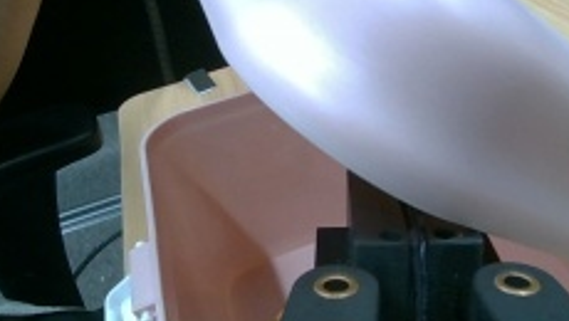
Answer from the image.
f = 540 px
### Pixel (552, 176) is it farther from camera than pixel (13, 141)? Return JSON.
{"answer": false}

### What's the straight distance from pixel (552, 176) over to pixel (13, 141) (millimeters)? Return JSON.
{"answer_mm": 445}

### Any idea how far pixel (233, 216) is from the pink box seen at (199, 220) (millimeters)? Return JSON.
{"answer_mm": 25}

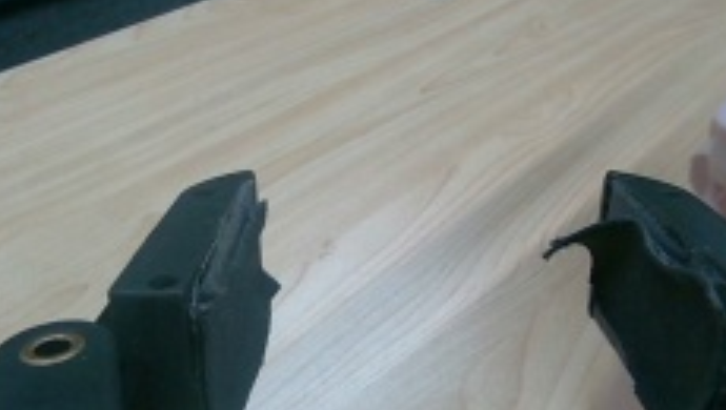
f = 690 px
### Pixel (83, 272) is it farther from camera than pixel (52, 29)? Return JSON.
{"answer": false}

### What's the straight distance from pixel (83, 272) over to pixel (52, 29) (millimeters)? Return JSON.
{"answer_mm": 1552}

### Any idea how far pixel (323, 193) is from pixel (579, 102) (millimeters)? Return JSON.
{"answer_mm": 193}

